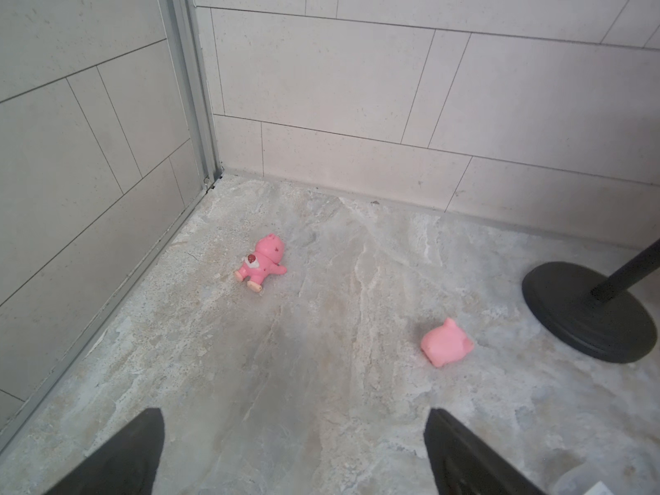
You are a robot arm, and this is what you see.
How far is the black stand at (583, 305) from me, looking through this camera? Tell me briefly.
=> I'd estimate 28.9 cm.
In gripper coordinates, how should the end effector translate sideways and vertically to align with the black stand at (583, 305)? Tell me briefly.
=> Go 30.2 cm right and 8.1 cm down.
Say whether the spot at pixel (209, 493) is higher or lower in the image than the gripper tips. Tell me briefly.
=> The spot at pixel (209, 493) is lower in the image.
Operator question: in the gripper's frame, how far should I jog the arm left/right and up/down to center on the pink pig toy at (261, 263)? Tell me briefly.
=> Go 3.7 cm left and 5.3 cm down.
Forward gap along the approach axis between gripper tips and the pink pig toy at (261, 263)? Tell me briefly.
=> Something like 20.8 cm.
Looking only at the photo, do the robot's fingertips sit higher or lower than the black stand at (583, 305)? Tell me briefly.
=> The robot's fingertips are lower in the photo.
